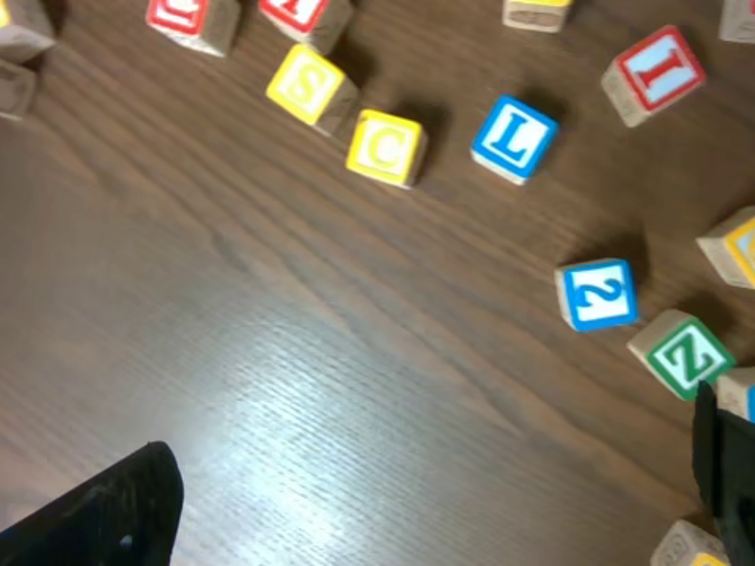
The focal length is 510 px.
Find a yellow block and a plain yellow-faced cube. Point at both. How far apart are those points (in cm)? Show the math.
Yellow block: at (307, 80), depth ~ 24.9 cm
Plain yellow-faced cube: at (390, 140), depth ~ 24.5 cm
Offset in the image plane ~ 5.1 cm
Depth offset = 24.9 - 24.5 = 0.4 cm
Distance = sqrt(offset in the image plane**2 + depth offset**2) = sqrt(5.1**2 + 0.4**2) = 5.1 cm
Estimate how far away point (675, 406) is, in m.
0.266
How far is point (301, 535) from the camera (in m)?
0.301
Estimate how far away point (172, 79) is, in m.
0.290
